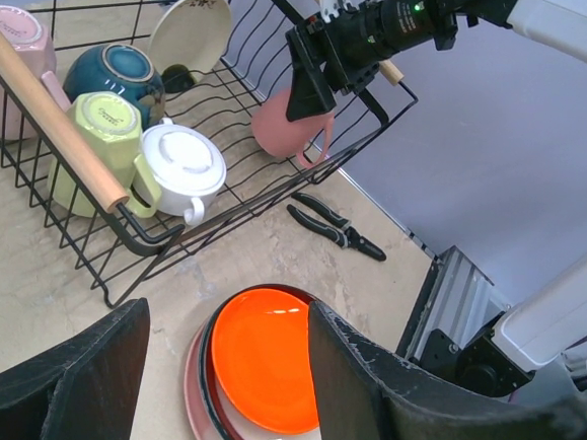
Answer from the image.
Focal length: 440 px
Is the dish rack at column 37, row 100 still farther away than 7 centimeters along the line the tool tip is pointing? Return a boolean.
True
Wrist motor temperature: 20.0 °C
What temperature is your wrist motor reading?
My wrist motor is reading 20.0 °C.
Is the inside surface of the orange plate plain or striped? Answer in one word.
Plain
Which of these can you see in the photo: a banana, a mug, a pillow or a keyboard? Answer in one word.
Mug
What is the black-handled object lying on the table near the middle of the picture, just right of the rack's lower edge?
It is a pair of pruning shears.
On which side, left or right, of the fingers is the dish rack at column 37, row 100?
Left
